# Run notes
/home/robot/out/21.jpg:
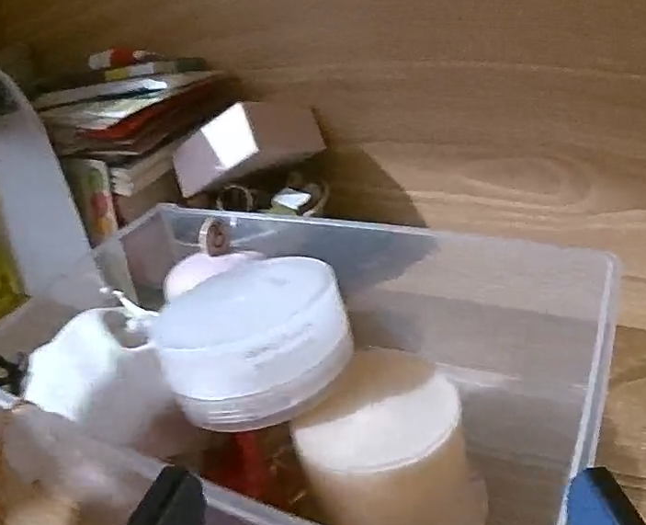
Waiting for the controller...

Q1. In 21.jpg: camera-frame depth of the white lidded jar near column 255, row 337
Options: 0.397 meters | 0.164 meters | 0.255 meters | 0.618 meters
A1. 0.164 meters

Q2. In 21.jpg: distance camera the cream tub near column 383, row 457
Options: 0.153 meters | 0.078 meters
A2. 0.153 meters

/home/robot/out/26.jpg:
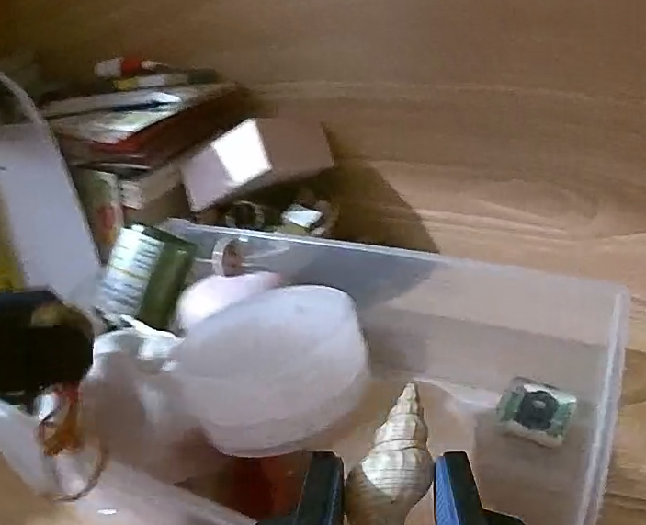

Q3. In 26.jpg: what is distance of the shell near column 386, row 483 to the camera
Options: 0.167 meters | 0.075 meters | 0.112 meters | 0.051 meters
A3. 0.112 meters

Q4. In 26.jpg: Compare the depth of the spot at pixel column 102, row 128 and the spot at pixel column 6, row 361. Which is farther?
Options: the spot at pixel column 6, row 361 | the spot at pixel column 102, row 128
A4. the spot at pixel column 102, row 128

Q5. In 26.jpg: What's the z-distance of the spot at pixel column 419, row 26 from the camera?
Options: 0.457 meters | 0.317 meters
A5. 0.317 meters

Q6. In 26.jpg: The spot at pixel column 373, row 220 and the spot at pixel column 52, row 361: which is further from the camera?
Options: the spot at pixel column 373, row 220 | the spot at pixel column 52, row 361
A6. the spot at pixel column 373, row 220

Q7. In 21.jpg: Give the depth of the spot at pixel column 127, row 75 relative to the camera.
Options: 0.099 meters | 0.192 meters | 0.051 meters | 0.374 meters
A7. 0.374 meters

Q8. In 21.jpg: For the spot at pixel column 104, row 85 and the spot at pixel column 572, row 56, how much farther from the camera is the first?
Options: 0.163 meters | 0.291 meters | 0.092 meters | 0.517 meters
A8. 0.092 meters

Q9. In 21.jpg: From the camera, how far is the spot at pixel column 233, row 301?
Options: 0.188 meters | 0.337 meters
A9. 0.188 meters

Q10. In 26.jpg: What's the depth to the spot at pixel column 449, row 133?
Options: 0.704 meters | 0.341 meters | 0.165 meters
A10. 0.341 meters

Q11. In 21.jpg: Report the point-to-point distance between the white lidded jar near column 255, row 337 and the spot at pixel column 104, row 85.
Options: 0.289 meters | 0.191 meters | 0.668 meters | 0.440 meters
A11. 0.289 meters

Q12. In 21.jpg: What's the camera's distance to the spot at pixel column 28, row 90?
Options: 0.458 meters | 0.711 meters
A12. 0.458 meters

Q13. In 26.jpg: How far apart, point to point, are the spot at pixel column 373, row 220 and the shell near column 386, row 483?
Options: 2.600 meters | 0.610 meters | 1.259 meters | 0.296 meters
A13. 0.296 meters

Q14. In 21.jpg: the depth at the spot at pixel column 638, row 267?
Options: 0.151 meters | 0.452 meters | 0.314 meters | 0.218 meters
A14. 0.314 meters

